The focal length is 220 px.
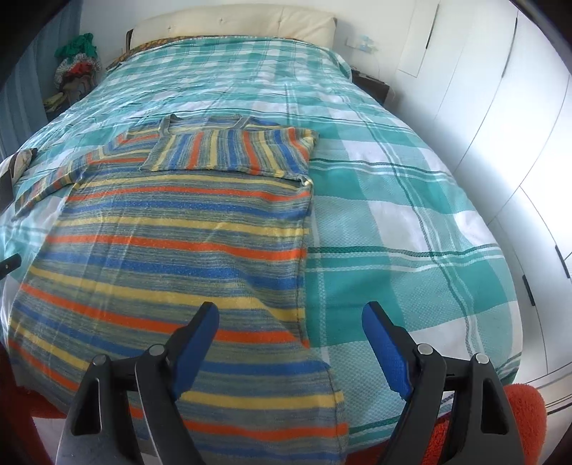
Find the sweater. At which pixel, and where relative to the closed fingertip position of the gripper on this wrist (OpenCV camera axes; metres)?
(171, 243), offset (-0.111, -0.038, 0.058)

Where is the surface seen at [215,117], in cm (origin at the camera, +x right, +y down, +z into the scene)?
(-14.2, -25.0, 35.9)

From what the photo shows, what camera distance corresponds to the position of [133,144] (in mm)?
299

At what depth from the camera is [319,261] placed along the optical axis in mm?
205

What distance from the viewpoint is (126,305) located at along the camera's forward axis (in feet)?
0.469

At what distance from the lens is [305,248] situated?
206 millimetres

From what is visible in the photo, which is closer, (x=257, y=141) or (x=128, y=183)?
(x=128, y=183)

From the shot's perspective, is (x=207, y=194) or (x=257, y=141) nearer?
(x=207, y=194)

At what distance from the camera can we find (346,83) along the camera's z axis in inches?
29.46

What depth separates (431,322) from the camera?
6.69 inches

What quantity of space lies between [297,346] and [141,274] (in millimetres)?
146

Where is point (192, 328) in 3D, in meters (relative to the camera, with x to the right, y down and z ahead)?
(-0.042, 0.036, 0.083)

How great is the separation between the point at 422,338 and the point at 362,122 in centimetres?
44.9

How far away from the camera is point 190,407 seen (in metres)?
0.111

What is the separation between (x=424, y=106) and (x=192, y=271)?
173.4 cm

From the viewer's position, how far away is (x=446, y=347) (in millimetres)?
151

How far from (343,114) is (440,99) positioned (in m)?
1.182

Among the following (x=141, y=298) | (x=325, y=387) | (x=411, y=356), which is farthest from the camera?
(x=141, y=298)
